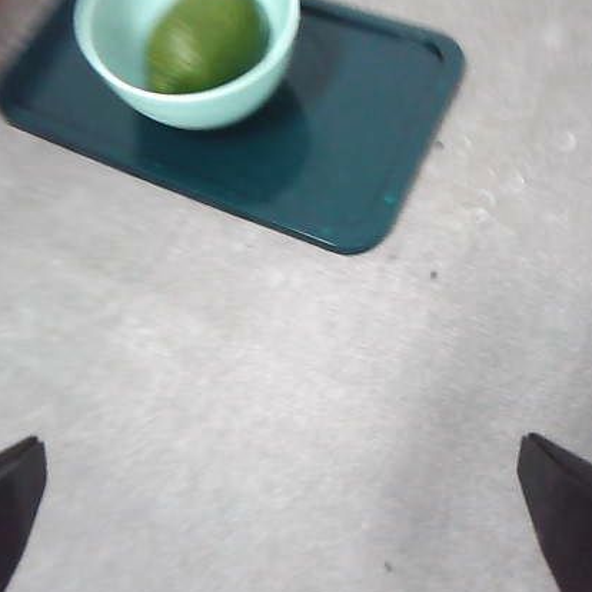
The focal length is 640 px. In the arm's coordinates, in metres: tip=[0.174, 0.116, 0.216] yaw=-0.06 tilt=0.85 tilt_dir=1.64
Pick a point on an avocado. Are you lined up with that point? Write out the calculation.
Avocado: pixel (205, 36)
Where the gripper would land if lowered vertically: (337, 561)
Error right in the picture ≈ -0.061 m
Error up in the picture ≈ 0.258 m
Picture right, in the arm's axes = (cos(yaw), sin(yaw)) = (cos(-0.06), sin(-0.06)) = (0.998, -0.060)
Picture up, in the arm's axes = (-sin(yaw), cos(yaw)) = (0.060, 0.998)
Move = error right × picture right + error up × picture up = -0.061 × (0.998, -0.060) + 0.258 × (0.060, 0.998) = (-0.045, 0.261) m
Target = tip + move = (0.174, 0.116) + (-0.045, 0.261) = (0.129, 0.377) m
Length of the move = √((-0.045)² + 0.261²) = 0.265 m
Lined up (within 0.02 m)? 0.265 ≥ 0.02, so no
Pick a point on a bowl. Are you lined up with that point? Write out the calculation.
Bowl: pixel (122, 59)
Where the gripper would land if lowered vertically: (337, 561)
Error right in the picture ≈ -0.112 m
Error up in the picture ≈ 0.260 m
Picture right, in the arm's axes = (cos(yaw), sin(yaw)) = (cos(-0.06), sin(-0.06)) = (0.998, -0.060)
Picture up, in the arm's axes = (-sin(yaw), cos(yaw)) = (0.060, 0.998)
Move = error right × picture right + error up × picture up = -0.112 × (0.998, -0.060) + 0.260 × (0.060, 0.998) = (-0.096, 0.266) m
Target = tip + move = (0.174, 0.116) + (-0.096, 0.266) = (0.078, 0.382) m
Length of the move = √((-0.096)² + 0.266²) = 0.283 m
Lined up (within 0.02 m)? 0.283 ≥ 0.02, so no
